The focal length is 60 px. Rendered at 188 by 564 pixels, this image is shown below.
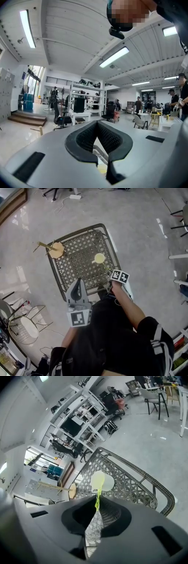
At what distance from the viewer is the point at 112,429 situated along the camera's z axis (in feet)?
4.423

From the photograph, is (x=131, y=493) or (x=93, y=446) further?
(x=93, y=446)

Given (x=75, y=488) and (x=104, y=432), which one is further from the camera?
(x=104, y=432)

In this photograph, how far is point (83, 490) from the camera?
0.445 meters

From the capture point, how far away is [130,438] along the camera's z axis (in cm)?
98.6

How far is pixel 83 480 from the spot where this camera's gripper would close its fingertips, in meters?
0.401

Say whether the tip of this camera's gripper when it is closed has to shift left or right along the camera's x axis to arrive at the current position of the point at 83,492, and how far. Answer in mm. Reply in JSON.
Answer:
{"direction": "left", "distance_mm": 90}

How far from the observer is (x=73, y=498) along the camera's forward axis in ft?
1.625

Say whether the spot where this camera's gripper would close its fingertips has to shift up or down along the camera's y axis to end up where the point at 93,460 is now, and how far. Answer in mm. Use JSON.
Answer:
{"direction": "up", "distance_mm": 134}

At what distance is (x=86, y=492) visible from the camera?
41.0 centimetres

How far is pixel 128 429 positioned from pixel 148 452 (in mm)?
899

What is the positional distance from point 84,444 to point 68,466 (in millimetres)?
1675

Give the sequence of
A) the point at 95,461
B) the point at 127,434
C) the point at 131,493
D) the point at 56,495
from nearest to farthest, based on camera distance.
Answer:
the point at 131,493 < the point at 95,461 < the point at 127,434 < the point at 56,495

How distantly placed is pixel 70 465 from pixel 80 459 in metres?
0.688

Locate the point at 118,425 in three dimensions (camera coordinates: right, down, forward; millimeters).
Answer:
(793, -1500, 1420)

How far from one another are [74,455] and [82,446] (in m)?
0.388

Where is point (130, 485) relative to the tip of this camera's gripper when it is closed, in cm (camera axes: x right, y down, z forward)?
(16.0, 2.2, 10.9)

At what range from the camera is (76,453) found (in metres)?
1.742

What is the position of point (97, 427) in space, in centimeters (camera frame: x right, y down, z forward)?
(10.9, -188.8, 213.0)

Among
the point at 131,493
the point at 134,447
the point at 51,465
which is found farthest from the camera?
the point at 51,465

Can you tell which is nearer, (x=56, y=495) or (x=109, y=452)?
(x=109, y=452)

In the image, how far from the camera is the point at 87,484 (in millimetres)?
433

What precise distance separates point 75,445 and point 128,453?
1.450 metres

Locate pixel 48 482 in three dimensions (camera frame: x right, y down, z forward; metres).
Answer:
(-2.649, 0.745, 2.684)

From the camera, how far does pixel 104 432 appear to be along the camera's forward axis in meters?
1.817

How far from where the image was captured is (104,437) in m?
1.726

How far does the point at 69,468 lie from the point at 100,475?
2761 mm
